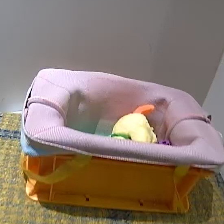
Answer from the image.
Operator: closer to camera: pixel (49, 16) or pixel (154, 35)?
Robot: Pixel (49, 16).
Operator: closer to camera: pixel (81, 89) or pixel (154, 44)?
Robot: Pixel (81, 89).
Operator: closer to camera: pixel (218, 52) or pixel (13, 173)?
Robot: Pixel (13, 173).
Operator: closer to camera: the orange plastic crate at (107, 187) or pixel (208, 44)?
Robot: The orange plastic crate at (107, 187).
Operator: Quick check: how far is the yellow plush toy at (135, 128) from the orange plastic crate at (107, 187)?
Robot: About 10.4 cm.
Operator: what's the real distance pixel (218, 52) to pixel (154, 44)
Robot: About 15.3 cm.
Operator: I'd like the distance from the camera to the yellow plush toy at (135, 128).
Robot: About 39.3 cm.
